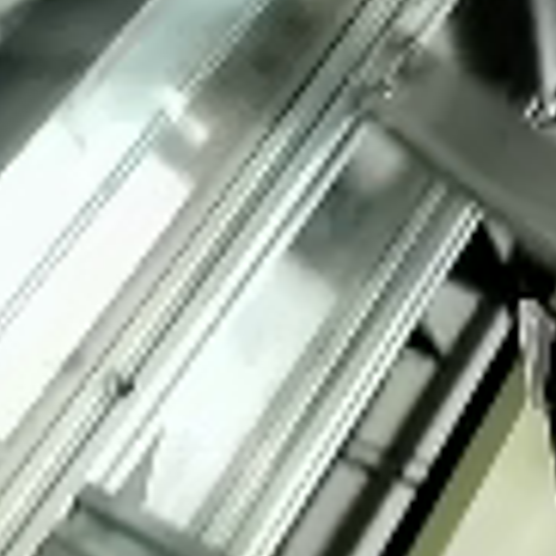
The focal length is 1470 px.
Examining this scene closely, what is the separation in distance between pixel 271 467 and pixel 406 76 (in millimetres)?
157

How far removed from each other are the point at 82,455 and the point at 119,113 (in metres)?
0.10

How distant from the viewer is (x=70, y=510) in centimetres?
42.7

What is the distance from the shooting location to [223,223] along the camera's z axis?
455 millimetres

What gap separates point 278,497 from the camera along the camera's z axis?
21.58 inches

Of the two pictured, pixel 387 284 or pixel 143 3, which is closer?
pixel 143 3

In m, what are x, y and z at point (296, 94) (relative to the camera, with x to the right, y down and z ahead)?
(0.006, -0.060, 0.478)

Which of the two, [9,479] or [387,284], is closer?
[9,479]

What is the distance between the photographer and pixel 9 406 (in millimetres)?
402

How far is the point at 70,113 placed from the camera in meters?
0.38

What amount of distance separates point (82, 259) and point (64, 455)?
0.195ft

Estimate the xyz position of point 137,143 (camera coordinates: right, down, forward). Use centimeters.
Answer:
(-3.9, -3.8, 40.9)

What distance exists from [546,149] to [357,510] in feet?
0.70

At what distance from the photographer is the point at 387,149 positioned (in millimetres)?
517

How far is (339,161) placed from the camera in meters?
0.48

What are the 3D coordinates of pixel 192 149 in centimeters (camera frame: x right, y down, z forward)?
(-2.5, -3.8, 43.5)

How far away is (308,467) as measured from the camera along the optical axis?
1.818ft

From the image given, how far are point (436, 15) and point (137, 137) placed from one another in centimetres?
14.5

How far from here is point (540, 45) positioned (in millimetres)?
603

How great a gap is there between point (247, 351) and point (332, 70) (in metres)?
0.10
